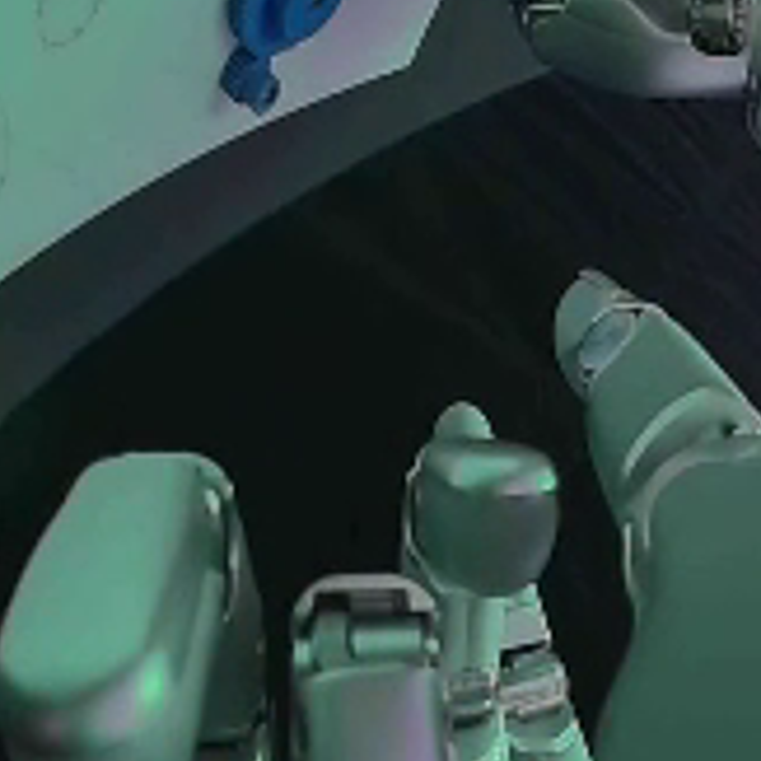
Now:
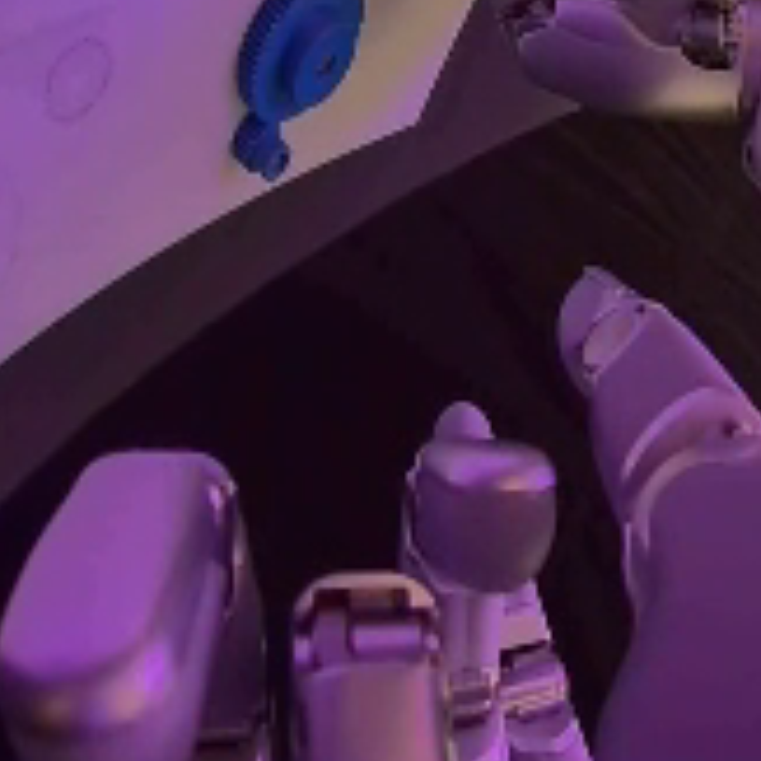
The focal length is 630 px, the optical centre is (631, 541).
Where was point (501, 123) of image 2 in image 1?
[497, 72]
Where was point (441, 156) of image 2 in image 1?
[436, 101]
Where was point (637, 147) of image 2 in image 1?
[640, 111]
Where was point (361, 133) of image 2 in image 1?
[354, 71]
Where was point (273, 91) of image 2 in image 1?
[263, 23]
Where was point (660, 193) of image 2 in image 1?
[659, 154]
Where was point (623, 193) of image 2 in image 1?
[621, 152]
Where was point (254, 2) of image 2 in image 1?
out of view
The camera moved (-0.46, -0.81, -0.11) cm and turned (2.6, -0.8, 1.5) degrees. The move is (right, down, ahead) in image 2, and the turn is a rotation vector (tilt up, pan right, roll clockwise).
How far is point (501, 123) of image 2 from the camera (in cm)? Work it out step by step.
In image 1: (497, 72)
Lens distortion: too large to triangulate
Estimated depth ≈ 53.5 cm
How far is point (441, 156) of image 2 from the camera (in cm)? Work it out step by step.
In image 1: (436, 101)
Lens distortion: too large to triangulate
Estimated depth ≈ 46.6 cm
